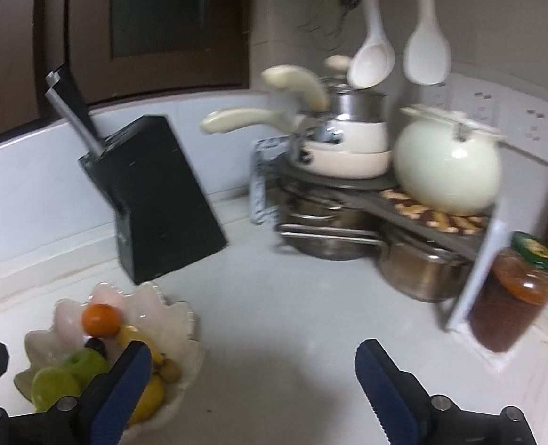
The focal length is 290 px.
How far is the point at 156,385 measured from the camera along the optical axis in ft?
0.699

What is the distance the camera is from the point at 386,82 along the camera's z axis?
0.477 m

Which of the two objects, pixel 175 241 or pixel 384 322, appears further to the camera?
pixel 175 241

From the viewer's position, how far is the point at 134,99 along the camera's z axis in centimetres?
43.9

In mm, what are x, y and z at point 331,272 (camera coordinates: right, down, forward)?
(89, 75, 437)

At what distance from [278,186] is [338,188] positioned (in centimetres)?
11.6

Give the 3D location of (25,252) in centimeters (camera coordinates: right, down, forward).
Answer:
(-41.2, 3.4, 35.0)

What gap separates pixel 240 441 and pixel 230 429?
0.016 meters

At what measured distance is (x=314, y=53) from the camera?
500mm

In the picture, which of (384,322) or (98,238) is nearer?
(384,322)

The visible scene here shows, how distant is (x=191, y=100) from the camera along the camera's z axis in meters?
0.448

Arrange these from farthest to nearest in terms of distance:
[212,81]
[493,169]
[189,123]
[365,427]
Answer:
[212,81]
[189,123]
[493,169]
[365,427]

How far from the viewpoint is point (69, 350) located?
0.240 meters

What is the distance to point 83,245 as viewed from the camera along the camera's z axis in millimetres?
407

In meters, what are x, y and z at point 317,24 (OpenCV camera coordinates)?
(0.088, -0.385, 0.459)

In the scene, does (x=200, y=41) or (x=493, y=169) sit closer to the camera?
(x=493, y=169)

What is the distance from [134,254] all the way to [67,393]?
0.747 ft

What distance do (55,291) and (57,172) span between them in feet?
0.632

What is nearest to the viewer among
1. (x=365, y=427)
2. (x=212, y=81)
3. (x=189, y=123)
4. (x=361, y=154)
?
(x=365, y=427)

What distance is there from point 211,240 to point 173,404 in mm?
299

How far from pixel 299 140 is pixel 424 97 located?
24.8cm

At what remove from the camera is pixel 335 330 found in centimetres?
33.1

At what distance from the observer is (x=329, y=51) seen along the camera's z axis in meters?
0.463
